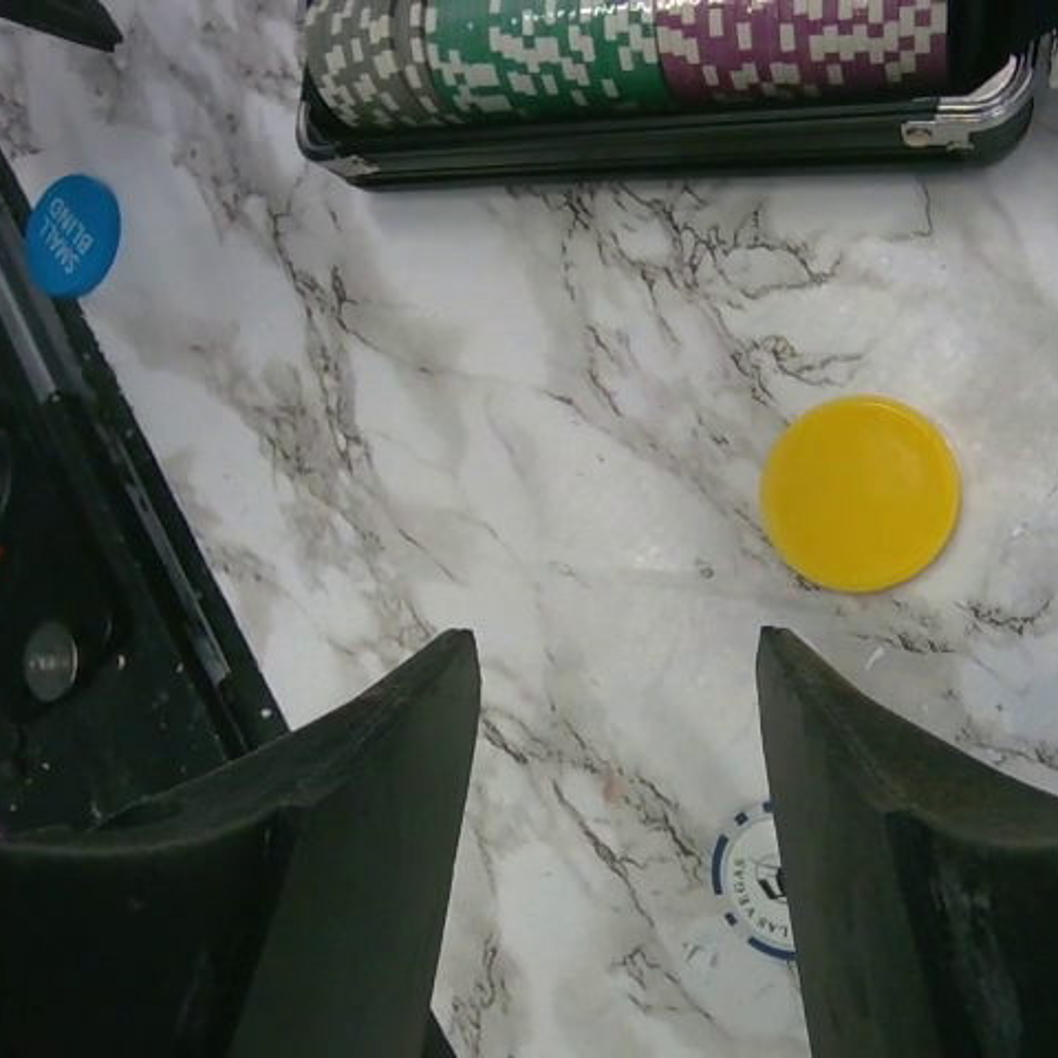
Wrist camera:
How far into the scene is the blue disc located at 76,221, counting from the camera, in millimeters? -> 344 mm
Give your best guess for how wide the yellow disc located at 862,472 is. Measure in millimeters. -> 49 mm
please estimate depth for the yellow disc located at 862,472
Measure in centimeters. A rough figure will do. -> 22 cm
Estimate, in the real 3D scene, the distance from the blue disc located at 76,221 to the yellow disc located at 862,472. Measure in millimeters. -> 330 mm
